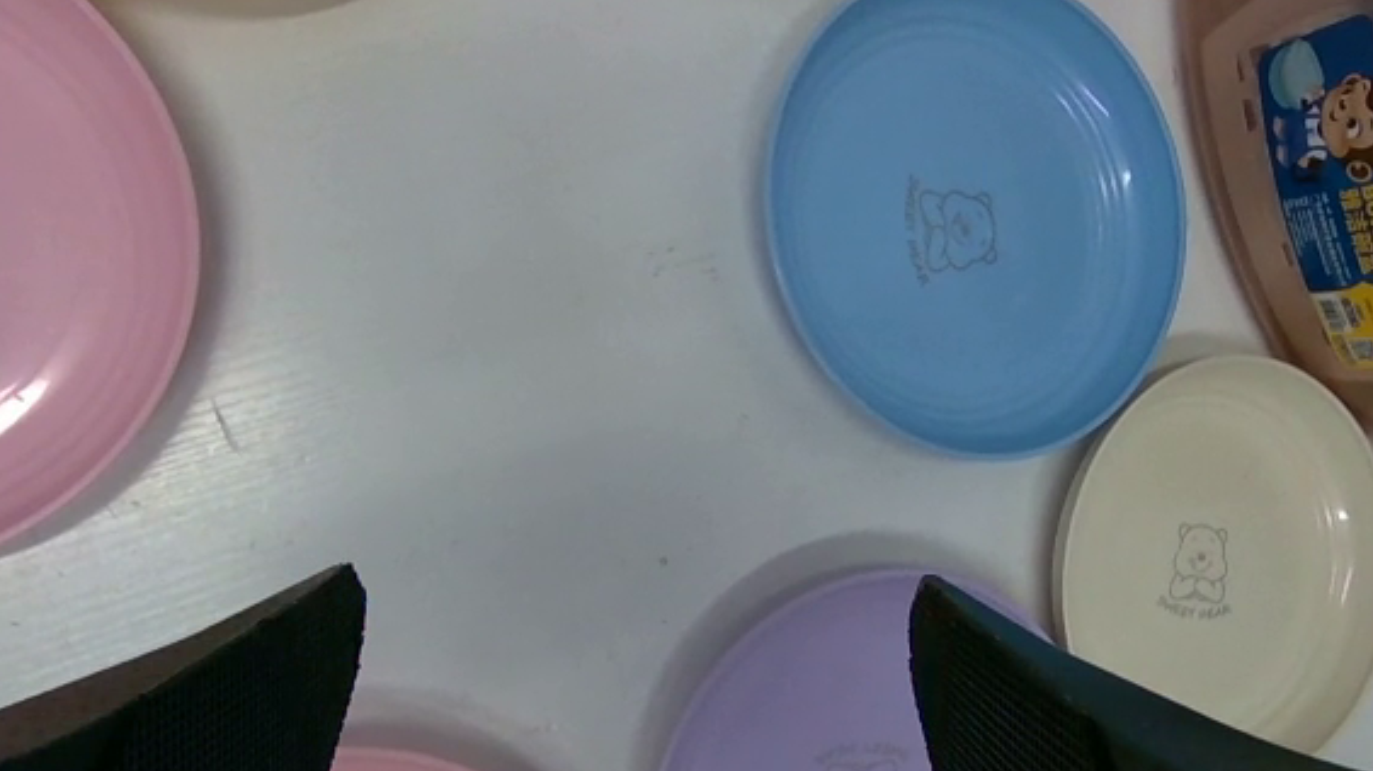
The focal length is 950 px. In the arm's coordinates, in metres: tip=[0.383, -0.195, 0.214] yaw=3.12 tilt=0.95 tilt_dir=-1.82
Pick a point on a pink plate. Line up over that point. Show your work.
Pink plate: at (18, 275)
Going straight down, the gripper lands at: (482, 539)
Error right in the picture ≈ -0.146 m
Error up in the picture ≈ 0.081 m
Picture right, in the arm's axes = (cos(yaw), sin(yaw)) = (cos(3.12), sin(3.12)) = (-1.000, 0.022)
Picture up, in the arm's axes = (-sin(yaw), cos(yaw)) = (-0.022, -1.000)
Move = error right × picture right + error up × picture up = -0.146 × (-1.000, 0.022) + 0.081 × (-0.022, -1.000) = (0.144, -0.084) m
New position = tip + move = (0.383, -0.195) + (0.144, -0.084) = (0.527, -0.279) m
Distance to move = √(0.144² + (-0.084)²) = 0.167 m
Already lined up (within 0.02 m)? 0.167 ≥ 0.02, so no
